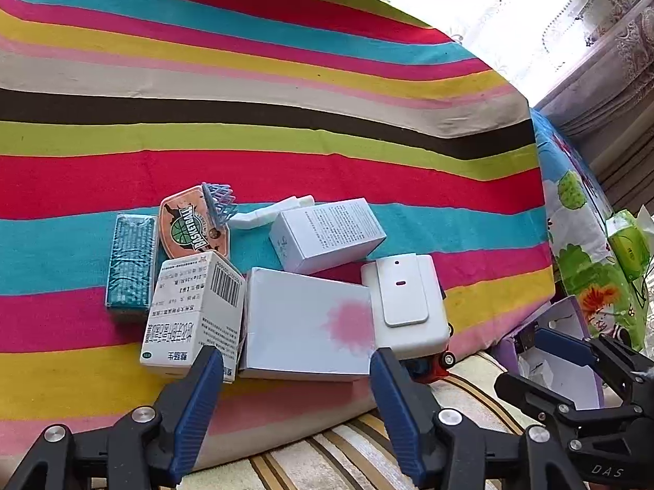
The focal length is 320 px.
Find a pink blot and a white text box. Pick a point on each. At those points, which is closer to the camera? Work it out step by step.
Pink blot: at (352, 325), depth ≈ 21.1 cm
White text box: at (326, 233), depth ≈ 23.7 cm
Depths: 21.1 < 23.7
Answer: pink blot
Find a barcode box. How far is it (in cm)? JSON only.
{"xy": [195, 311], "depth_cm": 16.0}
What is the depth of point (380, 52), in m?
0.49
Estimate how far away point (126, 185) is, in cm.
23.8
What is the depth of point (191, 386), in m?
0.09
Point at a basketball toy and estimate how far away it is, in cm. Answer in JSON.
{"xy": [195, 225], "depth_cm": 22.5}
